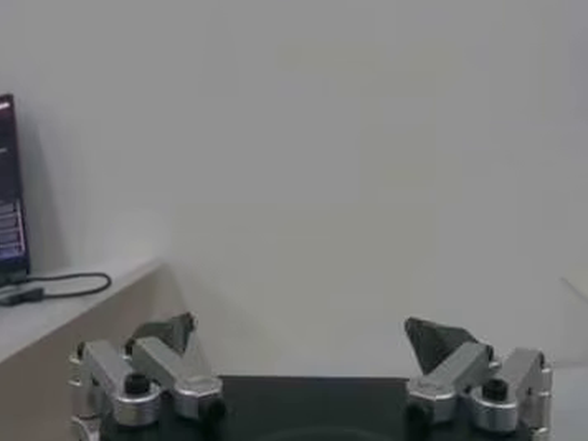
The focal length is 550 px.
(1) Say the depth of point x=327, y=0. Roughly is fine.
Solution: 0.65 metres
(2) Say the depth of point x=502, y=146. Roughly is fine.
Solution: 0.63 metres
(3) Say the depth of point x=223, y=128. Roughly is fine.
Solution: 0.71 metres
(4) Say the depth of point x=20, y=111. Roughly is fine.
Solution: 0.78 metres
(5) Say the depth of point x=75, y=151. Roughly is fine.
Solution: 0.76 metres
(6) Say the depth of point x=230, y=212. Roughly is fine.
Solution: 0.72 metres
